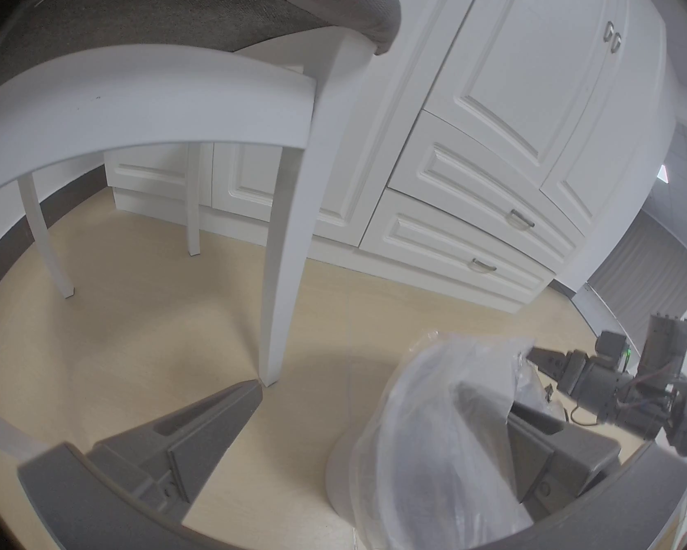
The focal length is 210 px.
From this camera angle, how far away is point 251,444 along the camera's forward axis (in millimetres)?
245

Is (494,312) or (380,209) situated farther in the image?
(494,312)

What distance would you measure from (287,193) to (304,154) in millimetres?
28

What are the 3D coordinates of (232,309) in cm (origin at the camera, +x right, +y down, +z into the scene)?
(-22.8, 6.9, 40.7)

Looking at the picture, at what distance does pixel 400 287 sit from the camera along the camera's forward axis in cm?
64.7

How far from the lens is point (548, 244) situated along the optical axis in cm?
51.9

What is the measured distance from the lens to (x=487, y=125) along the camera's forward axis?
1.133 ft

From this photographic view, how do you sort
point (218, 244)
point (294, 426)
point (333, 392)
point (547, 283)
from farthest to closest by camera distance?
1. point (547, 283)
2. point (218, 244)
3. point (333, 392)
4. point (294, 426)

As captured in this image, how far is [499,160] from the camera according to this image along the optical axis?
1.271ft

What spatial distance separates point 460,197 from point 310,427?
575 millimetres

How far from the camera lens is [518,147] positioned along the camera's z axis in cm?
36.2

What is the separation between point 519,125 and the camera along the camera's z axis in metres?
0.330

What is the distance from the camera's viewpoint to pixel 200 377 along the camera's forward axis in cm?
29.0

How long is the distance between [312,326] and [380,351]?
6.18 inches

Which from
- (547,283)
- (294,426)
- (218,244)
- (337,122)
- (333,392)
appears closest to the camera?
(337,122)

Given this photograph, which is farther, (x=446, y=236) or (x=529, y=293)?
(x=529, y=293)

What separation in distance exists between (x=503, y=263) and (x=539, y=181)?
0.923ft

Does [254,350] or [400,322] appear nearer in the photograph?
[254,350]

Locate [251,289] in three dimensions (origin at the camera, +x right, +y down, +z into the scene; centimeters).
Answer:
(-21.0, 3.2, 46.1)

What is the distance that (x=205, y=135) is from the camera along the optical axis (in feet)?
0.230

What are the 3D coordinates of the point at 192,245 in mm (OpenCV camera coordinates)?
(-366, -71, 451)

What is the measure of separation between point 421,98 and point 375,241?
0.351m

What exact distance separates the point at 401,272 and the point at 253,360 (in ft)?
1.541
